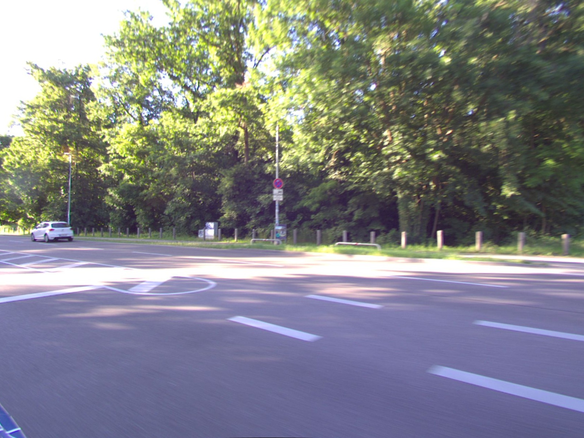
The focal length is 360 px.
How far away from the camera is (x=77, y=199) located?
39490mm

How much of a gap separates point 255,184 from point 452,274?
18.4 m

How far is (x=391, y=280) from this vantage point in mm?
8802

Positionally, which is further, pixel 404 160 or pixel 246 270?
pixel 404 160

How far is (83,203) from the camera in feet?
135

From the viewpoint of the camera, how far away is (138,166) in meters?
33.5

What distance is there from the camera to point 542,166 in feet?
53.6

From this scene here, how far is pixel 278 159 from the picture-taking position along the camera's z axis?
84.0 ft

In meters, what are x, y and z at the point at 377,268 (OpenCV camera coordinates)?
(2.48, 1.42, 10.79)

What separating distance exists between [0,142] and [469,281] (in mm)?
85420

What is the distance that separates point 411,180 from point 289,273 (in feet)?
29.8

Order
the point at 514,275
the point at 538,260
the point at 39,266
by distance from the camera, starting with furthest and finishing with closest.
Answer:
the point at 538,260, the point at 39,266, the point at 514,275

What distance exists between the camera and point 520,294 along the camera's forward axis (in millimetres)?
7161

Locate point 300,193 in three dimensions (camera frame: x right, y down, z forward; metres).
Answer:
(0.61, -1.80, 26.50)

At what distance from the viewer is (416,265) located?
11.5 meters

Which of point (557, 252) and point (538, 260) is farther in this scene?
point (557, 252)

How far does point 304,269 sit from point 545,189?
17.5m

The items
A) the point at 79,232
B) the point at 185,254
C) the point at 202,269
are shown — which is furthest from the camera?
the point at 79,232

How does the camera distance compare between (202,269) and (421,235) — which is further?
(421,235)

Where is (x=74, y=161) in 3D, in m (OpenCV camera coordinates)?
(-23.99, -6.16, 38.84)

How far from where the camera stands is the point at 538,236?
19785mm

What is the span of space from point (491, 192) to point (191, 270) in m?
16.9

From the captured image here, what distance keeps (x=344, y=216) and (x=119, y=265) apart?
13.1 m
